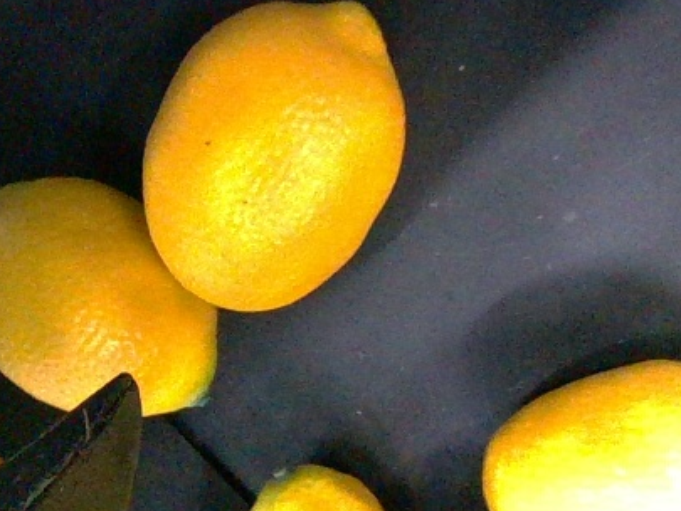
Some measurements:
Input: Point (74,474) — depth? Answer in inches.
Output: 3
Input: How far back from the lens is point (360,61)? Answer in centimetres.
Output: 16
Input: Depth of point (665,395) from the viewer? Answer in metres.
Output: 0.17
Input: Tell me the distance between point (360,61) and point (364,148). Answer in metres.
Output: 0.02
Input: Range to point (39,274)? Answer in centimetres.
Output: 19
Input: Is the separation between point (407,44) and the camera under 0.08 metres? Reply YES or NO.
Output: NO
